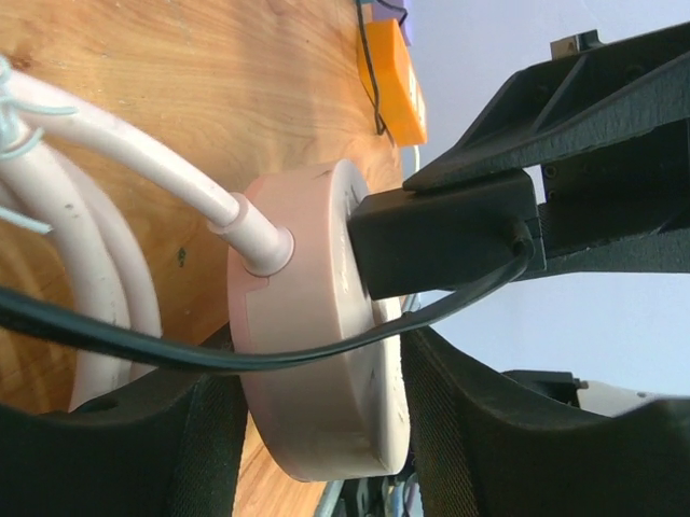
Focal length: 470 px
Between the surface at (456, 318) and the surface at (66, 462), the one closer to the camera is the surface at (66, 462).
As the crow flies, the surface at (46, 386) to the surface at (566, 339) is 26 inches.
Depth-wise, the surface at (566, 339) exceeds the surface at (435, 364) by 21 inches.
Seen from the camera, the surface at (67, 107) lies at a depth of 3 inches.
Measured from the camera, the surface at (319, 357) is 4 inches away.
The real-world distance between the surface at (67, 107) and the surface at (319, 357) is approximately 3 inches.
